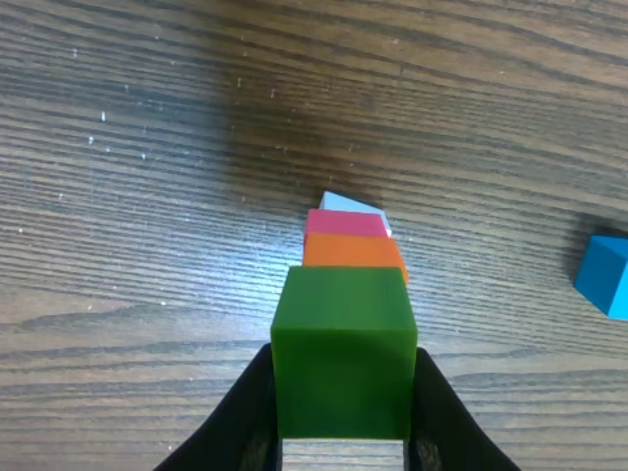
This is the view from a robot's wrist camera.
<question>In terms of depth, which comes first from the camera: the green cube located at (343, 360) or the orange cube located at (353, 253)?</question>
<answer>The green cube.</answer>
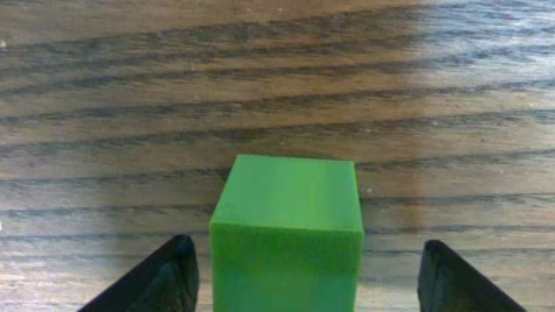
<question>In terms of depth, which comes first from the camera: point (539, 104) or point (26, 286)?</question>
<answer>Point (539, 104).</answer>
